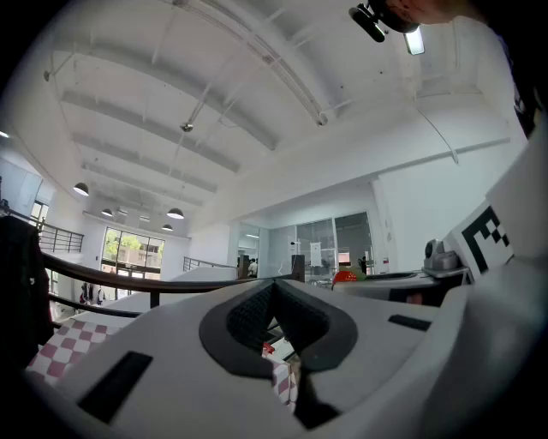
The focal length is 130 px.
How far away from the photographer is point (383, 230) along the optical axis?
7.493 feet

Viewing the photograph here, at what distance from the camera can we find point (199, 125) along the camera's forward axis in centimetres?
222.5

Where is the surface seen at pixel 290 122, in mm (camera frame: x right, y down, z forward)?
(333, -1878, 2172)

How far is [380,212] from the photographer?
7.691 feet

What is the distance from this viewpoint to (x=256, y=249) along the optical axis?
460.8 centimetres

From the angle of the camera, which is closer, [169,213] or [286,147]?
[286,147]

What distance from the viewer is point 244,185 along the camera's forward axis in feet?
10.693

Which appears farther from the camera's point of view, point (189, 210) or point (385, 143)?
point (189, 210)

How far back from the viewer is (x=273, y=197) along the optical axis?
7.809 feet

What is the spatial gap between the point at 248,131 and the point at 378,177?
2.350 m

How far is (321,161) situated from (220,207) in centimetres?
322.5

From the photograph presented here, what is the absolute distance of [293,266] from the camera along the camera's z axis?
1751mm

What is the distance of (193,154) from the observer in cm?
293.1

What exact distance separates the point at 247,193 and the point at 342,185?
82.95 inches

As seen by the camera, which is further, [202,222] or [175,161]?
[202,222]

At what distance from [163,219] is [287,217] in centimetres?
574.1

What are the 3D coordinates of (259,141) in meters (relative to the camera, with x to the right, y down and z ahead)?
(-0.284, -1.600, 2.433)
